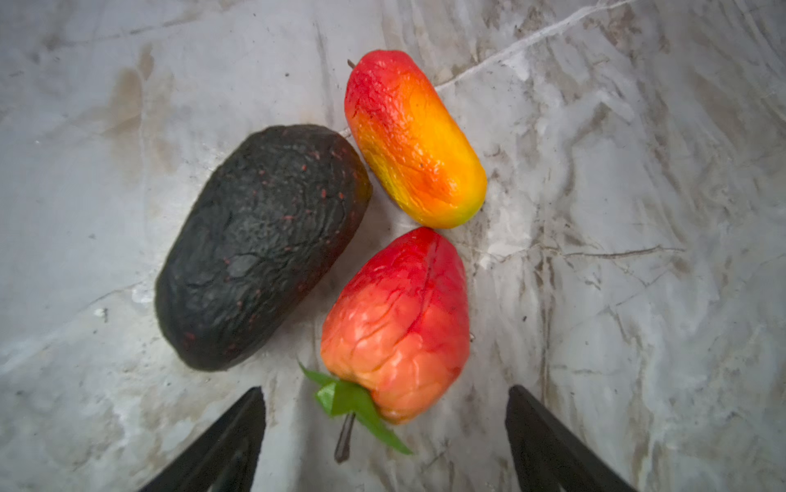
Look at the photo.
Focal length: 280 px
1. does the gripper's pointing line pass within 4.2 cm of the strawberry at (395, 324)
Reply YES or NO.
YES
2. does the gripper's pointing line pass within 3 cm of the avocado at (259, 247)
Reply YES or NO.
NO
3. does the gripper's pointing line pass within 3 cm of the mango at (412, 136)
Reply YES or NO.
NO
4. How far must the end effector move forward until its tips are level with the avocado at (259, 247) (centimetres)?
1.2 cm
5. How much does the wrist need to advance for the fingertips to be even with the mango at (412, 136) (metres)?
0.055 m
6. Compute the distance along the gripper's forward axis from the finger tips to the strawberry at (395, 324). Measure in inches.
0.2 in
